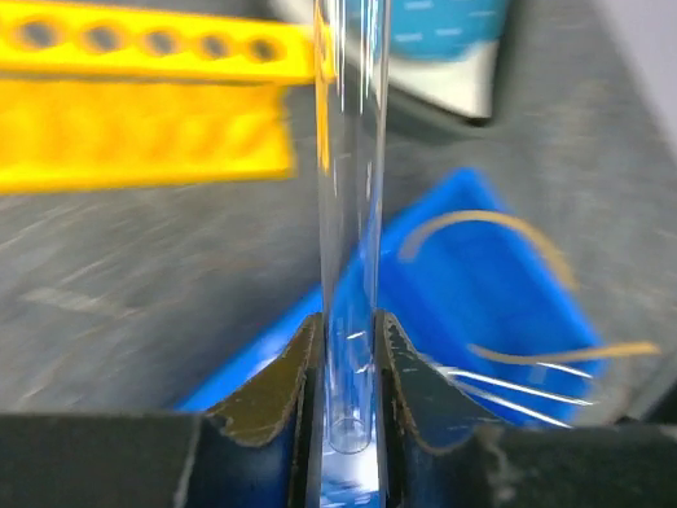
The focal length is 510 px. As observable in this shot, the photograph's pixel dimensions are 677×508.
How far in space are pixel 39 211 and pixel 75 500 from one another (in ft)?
1.182

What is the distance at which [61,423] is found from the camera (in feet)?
0.116

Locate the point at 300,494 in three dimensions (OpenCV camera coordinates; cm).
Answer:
(-0.5, 3.3, 7.0)

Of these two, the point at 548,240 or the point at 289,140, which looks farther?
the point at 548,240

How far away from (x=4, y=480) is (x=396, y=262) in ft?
1.145

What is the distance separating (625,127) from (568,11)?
169 millimetres

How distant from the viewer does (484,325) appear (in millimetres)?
460

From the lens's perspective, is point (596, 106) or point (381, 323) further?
point (596, 106)

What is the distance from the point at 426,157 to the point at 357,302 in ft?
1.265

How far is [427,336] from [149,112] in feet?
0.880

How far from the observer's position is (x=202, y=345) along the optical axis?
0.361 metres

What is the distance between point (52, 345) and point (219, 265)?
0.119 metres

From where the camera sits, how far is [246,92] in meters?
0.407

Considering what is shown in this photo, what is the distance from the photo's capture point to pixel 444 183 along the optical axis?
37.8 centimetres

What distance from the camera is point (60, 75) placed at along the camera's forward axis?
35.3 centimetres

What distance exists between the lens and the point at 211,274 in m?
0.376

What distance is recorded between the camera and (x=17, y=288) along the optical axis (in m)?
0.324

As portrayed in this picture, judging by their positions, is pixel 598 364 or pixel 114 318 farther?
pixel 598 364

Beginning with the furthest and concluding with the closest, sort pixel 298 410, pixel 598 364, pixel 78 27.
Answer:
pixel 598 364 → pixel 78 27 → pixel 298 410

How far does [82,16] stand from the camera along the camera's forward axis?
29.1 cm

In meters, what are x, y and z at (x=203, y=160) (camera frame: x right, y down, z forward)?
(-0.099, -0.069, 0.380)

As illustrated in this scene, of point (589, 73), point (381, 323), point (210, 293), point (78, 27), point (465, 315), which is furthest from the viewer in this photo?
point (589, 73)

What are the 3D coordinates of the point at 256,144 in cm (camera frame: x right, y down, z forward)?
(-6.4, -8.6, 40.1)
